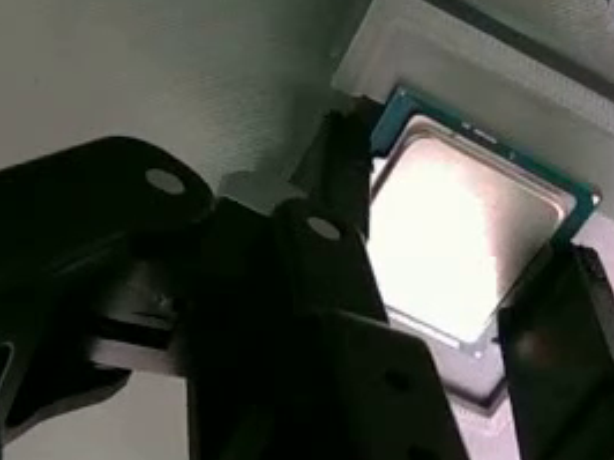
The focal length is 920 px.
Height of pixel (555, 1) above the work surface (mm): 0
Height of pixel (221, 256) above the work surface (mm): 50
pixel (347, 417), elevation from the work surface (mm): 81
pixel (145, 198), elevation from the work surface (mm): 50
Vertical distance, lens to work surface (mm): 143
